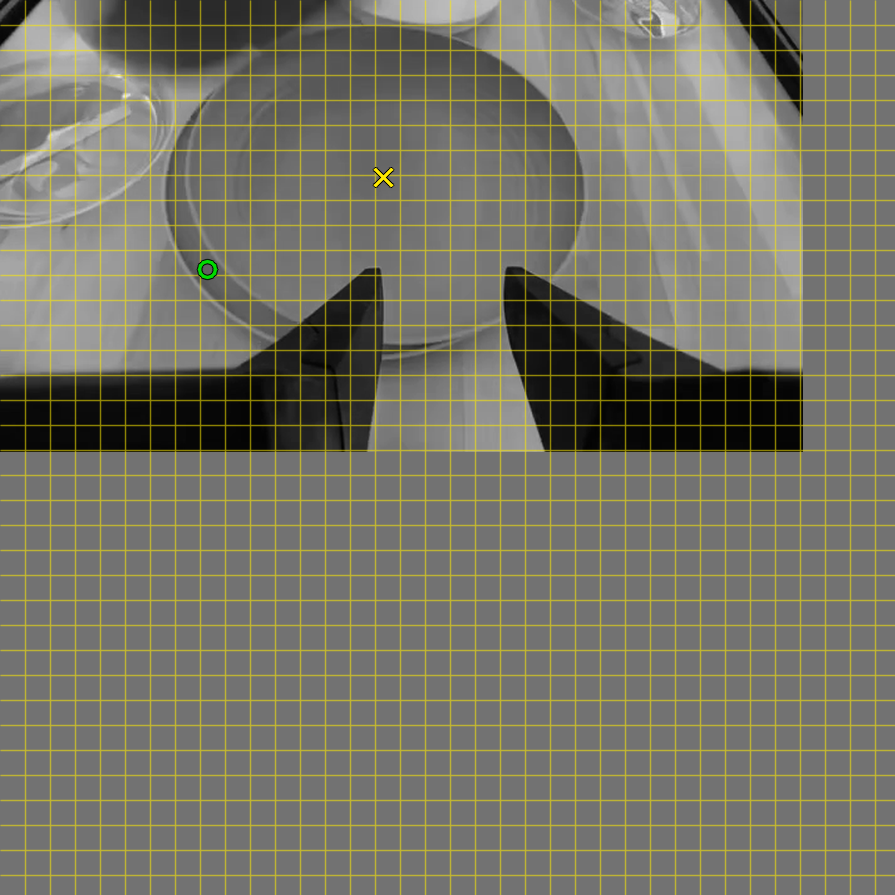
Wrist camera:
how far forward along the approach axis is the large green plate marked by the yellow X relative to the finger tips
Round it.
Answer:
It's 7 inches.
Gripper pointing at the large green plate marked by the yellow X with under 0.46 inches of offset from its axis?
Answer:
no
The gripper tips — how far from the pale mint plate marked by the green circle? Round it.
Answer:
Something like 7 inches.
